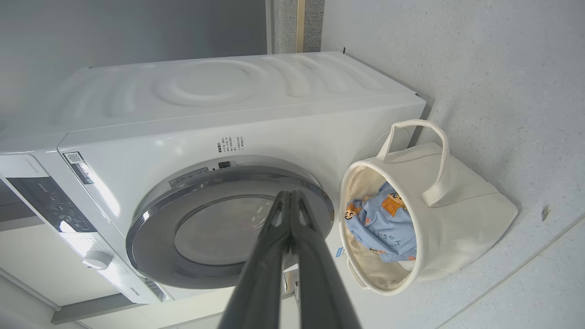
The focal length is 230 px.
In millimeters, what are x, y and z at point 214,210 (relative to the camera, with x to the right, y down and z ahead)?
(-194, 72, 561)

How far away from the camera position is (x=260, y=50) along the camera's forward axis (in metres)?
1.135

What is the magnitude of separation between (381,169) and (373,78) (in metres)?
0.343

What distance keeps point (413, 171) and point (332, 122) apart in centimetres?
18.8

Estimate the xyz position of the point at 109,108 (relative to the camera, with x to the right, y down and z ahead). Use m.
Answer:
(-0.345, -0.138, 0.418)

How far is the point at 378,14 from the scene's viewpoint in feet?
2.231

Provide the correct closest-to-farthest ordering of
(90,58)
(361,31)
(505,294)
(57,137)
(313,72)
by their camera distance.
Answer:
(57,137) → (505,294) → (313,72) → (361,31) → (90,58)

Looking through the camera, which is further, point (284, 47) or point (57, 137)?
point (284, 47)

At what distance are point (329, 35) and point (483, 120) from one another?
78.4 cm

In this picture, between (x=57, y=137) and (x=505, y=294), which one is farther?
(x=505, y=294)

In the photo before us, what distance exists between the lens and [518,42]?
0.362 metres

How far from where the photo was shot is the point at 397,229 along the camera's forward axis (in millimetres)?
433

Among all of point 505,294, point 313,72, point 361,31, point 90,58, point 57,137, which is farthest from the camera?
point 90,58

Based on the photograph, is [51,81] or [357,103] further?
[51,81]

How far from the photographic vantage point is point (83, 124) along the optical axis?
0.378m

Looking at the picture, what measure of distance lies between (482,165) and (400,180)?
214mm

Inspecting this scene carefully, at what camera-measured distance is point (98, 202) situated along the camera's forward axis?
429mm

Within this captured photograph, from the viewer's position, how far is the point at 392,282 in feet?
1.733

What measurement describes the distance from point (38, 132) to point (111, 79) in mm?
243

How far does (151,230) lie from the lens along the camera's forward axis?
0.459 metres

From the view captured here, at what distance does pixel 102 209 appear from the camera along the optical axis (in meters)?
0.439

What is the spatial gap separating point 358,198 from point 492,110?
1.080ft

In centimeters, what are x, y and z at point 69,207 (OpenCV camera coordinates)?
(-42.7, 5.0, 41.6)
